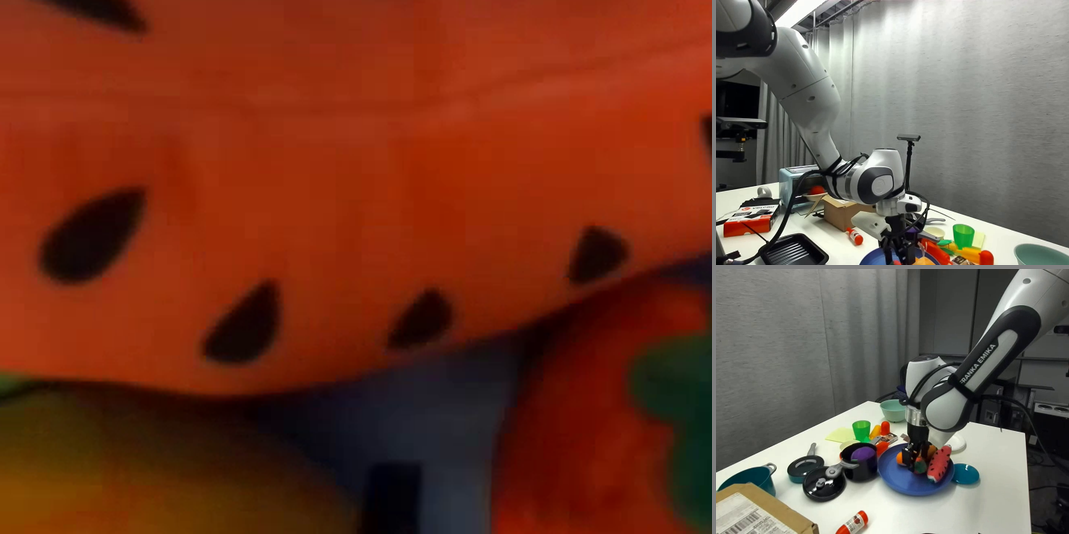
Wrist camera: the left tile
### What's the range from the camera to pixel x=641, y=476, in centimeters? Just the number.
15.5

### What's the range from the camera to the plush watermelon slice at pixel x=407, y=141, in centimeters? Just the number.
12.8

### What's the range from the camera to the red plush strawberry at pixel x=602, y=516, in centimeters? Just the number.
15.7

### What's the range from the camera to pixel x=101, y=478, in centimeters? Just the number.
15.3

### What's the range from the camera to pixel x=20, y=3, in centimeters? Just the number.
12.5

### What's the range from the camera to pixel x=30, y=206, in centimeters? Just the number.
12.0

